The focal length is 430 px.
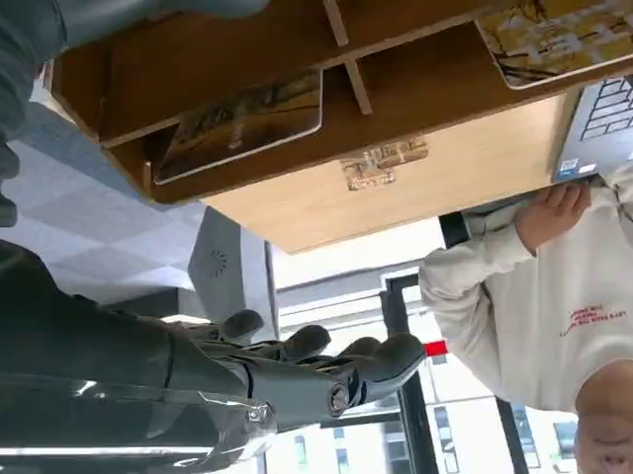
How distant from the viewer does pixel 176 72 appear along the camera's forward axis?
0.165 metres

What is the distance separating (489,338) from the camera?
0.982 metres

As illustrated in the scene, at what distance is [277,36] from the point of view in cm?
15.1

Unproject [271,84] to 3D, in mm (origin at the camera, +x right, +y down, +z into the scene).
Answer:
(-15, -52, 146)

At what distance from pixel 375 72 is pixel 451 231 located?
0.845 m

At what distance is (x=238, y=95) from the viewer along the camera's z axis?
0.503 feet

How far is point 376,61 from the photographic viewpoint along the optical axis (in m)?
0.167

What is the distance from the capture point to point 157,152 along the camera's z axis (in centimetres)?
19.1

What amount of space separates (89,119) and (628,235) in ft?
3.244

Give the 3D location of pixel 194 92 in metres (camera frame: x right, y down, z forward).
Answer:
(-0.045, -0.053, 0.157)

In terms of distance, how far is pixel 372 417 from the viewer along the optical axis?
3.424 metres

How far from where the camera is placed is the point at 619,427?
2.522 feet

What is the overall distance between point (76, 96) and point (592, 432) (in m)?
0.962

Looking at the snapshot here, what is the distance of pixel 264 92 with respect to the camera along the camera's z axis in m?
0.147

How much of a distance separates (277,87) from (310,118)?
31 mm

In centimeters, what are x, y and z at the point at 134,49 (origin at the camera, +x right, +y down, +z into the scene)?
(-7.8, -8.0, 18.1)
